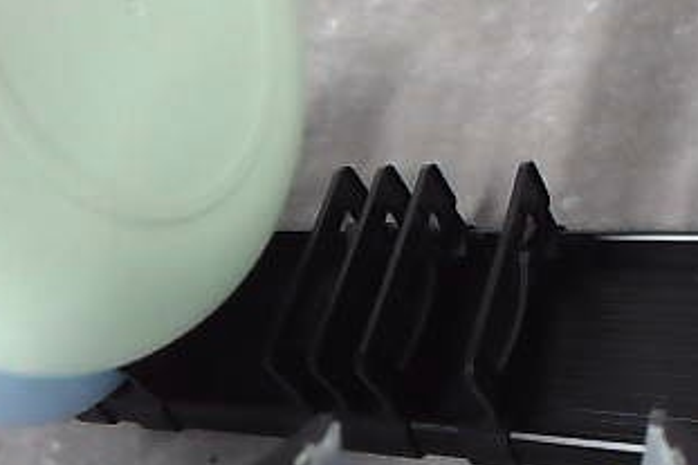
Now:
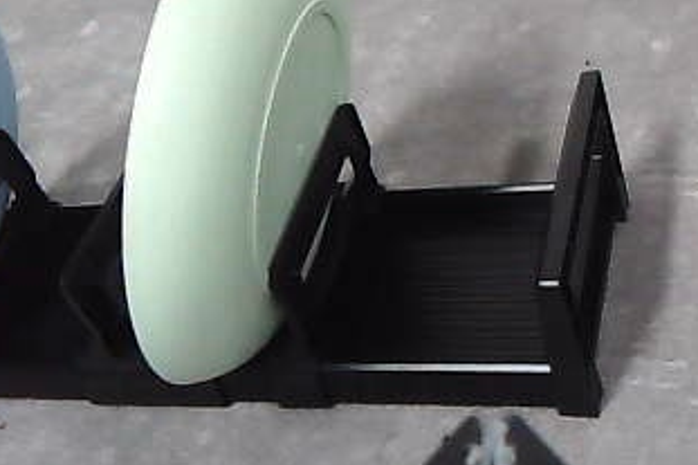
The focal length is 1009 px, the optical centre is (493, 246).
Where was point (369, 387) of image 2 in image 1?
[559, 459]
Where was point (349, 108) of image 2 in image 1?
[531, 169]
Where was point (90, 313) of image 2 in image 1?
[291, 381]
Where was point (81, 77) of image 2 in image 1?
hidden
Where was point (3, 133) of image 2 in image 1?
hidden
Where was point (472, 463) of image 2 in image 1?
on the gripper
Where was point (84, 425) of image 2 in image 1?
hidden
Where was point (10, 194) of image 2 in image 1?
hidden
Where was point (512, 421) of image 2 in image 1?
on the gripper
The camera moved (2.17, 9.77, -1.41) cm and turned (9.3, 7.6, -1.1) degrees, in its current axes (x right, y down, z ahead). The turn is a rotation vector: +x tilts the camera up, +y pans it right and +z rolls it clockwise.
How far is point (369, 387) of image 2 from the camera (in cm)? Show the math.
Match in image 1: (559, 459)
Lens distortion: small
Without the rotation = (559, 459) rotated by (-9.3, -7.6, 1.1) degrees = (419, 638)
Disparity in y = 638 - 387 = 251 px
Pixels from centre = 638 - 246 = 392 px
Depth = (focal length · move down - pixels from centre · move ahead) / disparity = (1009 · 9.77 - 392 · (-1.41)) / 251 = (9857.93 - (-552.72)) / 251 = 10410.65 / 251 = 41.5 cm
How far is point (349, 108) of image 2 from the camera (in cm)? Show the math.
Match in image 1: (531, 169)
Lens distortion: small
Without the rotation = (531, 169) rotated by (-9.3, -7.6, 1.1) degrees = (396, 333)
Disparity in y = 333 - 108 = 225 px
Pixels from centre = 333 - 246 = 87 px
Depth = (focal length · move down - pixels from centre · move ahead) / disparity = (1009 · 9.77 - 87 · (-1.41)) / 225 = (9857.93 - (-122.67)) / 225 = 9980.6 / 225 = 44.4 cm
